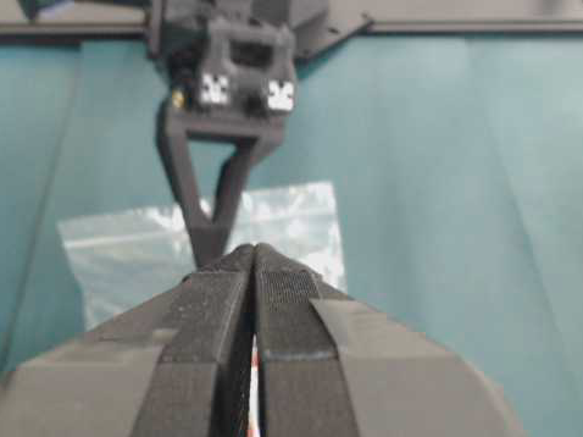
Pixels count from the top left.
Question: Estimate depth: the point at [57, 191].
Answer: The depth is 0.550 m.

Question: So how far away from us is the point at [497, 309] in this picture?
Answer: About 0.478 m from the camera.

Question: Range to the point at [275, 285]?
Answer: 0.121 m from the camera.

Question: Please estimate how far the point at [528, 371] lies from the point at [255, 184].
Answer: That's roughly 0.224 m.

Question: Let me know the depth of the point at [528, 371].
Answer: Somewhere near 0.447 m.

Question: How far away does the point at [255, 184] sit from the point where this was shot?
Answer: I'd say 0.554 m.

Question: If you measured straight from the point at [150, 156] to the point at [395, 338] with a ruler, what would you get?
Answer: Roughly 0.501 m.

